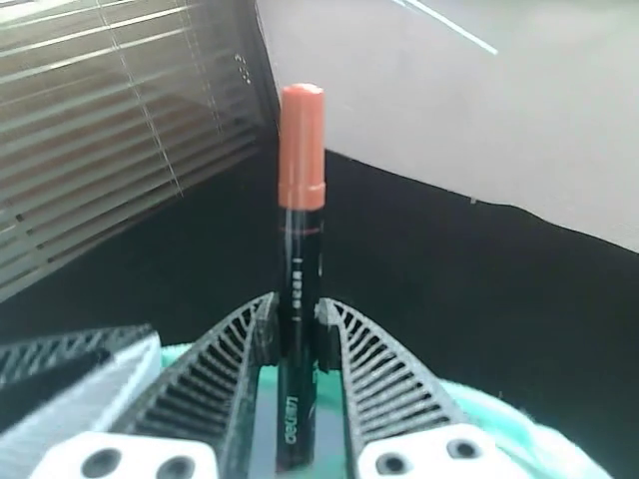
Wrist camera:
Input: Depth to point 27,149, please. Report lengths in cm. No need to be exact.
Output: Estimated at 53 centimeters.
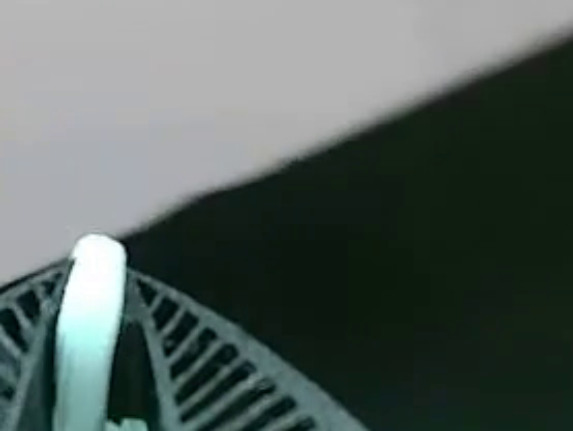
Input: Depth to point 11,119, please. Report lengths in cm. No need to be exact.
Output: Estimated at 36 centimeters.
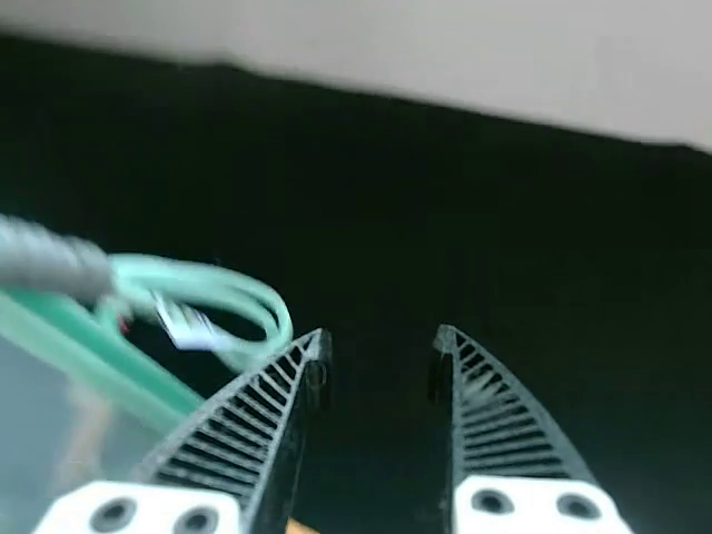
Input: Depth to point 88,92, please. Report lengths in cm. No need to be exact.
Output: Estimated at 57 centimeters.
